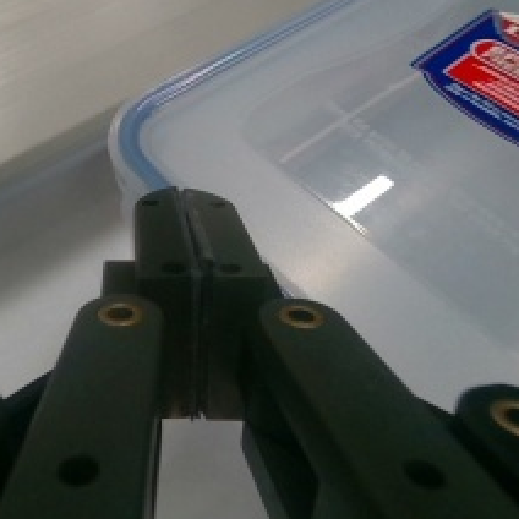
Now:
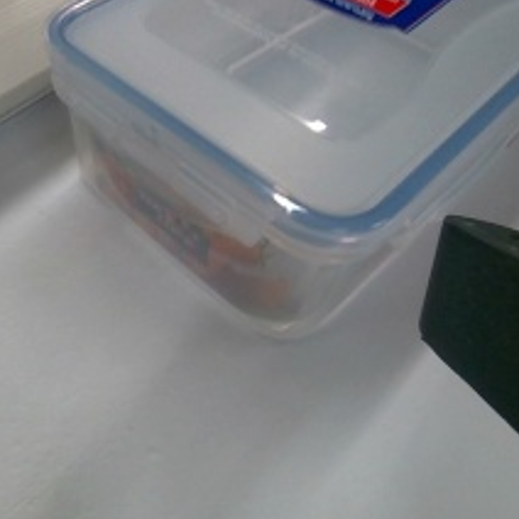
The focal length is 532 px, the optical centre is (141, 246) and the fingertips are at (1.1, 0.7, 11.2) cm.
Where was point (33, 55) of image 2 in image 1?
[108, 85]
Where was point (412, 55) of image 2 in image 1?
out of view
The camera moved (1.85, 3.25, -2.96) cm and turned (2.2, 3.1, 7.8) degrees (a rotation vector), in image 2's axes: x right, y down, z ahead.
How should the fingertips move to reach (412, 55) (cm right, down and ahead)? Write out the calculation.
Same point in image 1: out of view, so can't triangulate
Depth by eye ≈ 15.2 cm
Right of the camera = (x − centre x) × depth ÷ focal length = (412 − 141) × 15.2 ÷ 532 = 7.7 cm
Down from the camera = (y − centre y) × depth ÷ focal length = (55 − 246) × 15.2 ÷ 532 = -5.5 cm
Offset = (right, down, depth) − fingertips = (7.7, -5.5, 15.2) − (1.1, 0.7, 11.2) = (6.6, -6.2, 4.0) cm
Between the fingers? no
